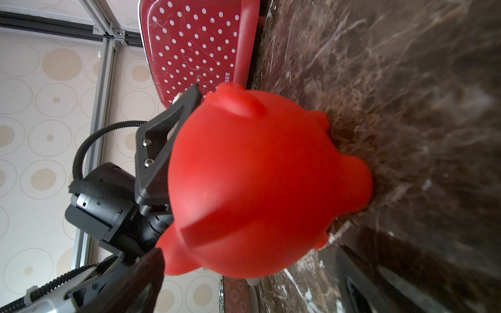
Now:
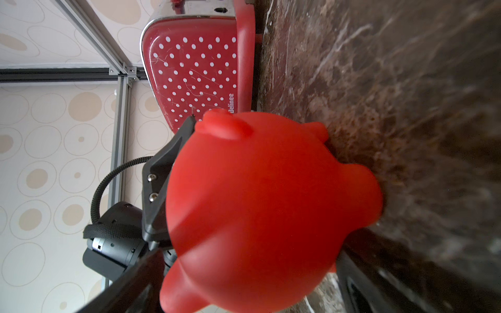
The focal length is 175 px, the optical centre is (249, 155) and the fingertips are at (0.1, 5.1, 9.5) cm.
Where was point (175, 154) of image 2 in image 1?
[174, 122]
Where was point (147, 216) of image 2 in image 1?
[142, 180]
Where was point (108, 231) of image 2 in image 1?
[98, 188]
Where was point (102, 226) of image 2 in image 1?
[91, 183]
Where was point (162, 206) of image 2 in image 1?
[159, 172]
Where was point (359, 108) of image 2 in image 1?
[348, 90]
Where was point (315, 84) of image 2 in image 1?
[312, 68]
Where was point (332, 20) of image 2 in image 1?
[335, 11]
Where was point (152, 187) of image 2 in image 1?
[148, 153]
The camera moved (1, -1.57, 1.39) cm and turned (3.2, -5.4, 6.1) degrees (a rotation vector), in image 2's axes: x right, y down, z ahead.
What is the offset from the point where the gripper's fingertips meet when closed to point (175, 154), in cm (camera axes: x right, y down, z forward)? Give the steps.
In image 1: (174, 122)
Lens distortion: small, but non-square pixels can throw off triangulation
Estimated depth ≈ 14.8 cm
Right of the camera = (x - centre x) · depth / focal length = (175 - 249) · 14.8 / 175 = -6.3 cm
Down from the camera = (y - centre y) · depth / focal length = (154 - 155) · 14.8 / 175 = -0.1 cm
From the fingertips = (right, down, depth) - fingertips = (-6.3, -0.1, 14.8) - (0.1, 5.1, 9.5) = (-6.4, -5.2, 5.3) cm
Would closing now pinch that exact spot? no
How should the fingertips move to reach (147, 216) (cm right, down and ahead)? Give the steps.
In image 1: (142, 180)
Lens distortion: small, but non-square pixels can throw off triangulation
Estimated depth ≈ 12.9 cm
Right of the camera ≈ -7.5 cm
Down from the camera ≈ 4.2 cm
From the fingertips = (right, down, depth) - fingertips = (-7.5, 4.2, 12.9) - (0.1, 5.1, 9.5) = (-7.6, -0.9, 3.4) cm
Would closing now pinch that exact spot? no
